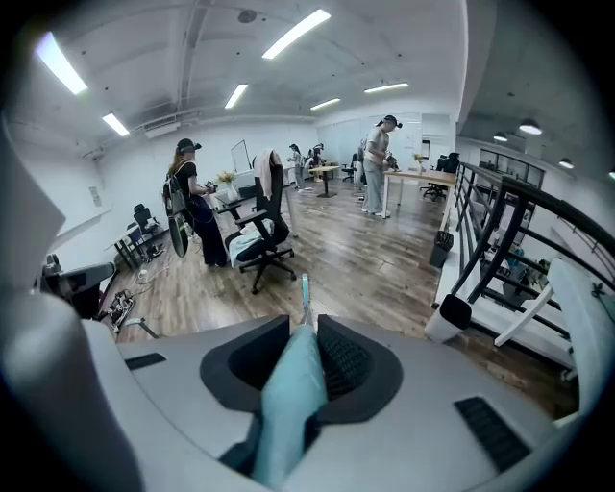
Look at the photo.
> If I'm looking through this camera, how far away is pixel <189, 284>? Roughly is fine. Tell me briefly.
Pixel <189, 284> appears at a camera distance of 59 in.
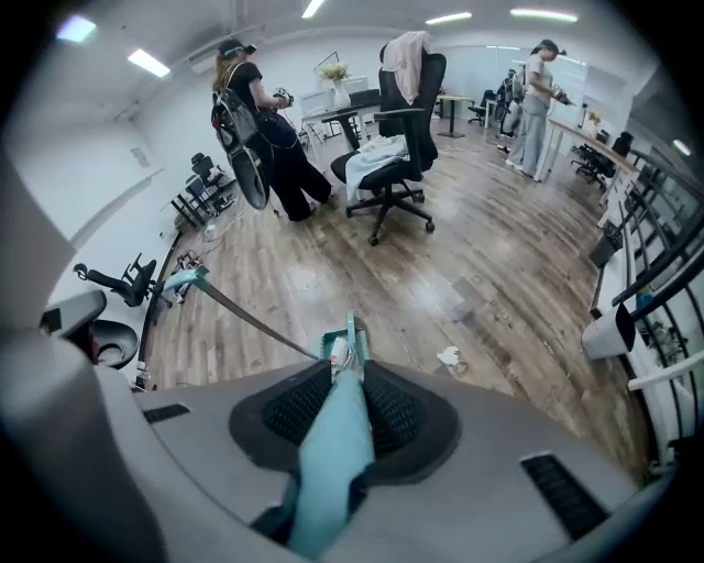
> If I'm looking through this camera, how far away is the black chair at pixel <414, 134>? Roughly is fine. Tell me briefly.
The black chair at pixel <414, 134> appears at a camera distance of 22 in.
